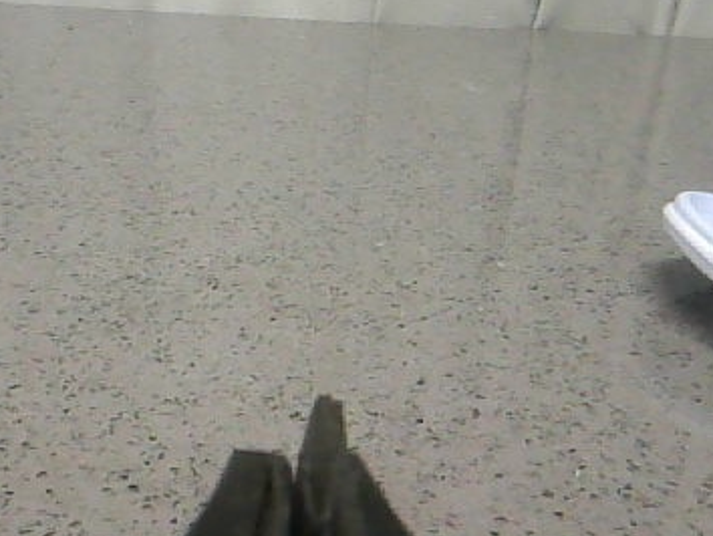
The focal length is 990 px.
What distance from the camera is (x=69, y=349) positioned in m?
0.287

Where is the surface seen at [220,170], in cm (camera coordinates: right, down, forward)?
(-5.9, -4.3, 43.0)

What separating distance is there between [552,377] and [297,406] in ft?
0.256

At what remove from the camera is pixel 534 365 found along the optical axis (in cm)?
29.8

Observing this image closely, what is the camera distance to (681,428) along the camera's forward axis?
0.901 ft

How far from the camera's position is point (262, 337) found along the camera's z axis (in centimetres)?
30.1

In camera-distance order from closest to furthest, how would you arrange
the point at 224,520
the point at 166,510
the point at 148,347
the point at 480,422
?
the point at 224,520, the point at 166,510, the point at 480,422, the point at 148,347

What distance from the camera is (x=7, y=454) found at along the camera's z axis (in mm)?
240

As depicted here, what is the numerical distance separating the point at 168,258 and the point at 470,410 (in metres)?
0.130

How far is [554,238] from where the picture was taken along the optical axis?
1.260 ft

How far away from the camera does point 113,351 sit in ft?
0.944

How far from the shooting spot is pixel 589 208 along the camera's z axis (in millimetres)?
414

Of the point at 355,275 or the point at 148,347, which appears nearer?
the point at 148,347

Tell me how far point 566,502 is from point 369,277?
0.126 m

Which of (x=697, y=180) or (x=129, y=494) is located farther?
(x=697, y=180)

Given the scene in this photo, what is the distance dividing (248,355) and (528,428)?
8.3cm

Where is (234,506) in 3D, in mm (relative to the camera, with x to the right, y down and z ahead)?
(-12, 24, 97)

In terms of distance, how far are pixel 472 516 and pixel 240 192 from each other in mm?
212

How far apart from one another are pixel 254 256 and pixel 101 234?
5.9 centimetres

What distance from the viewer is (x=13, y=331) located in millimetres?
294

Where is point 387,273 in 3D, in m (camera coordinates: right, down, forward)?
(0.011, 0.002, 0.348)

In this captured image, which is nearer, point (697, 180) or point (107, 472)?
point (107, 472)

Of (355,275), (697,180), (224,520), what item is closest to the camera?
(224,520)
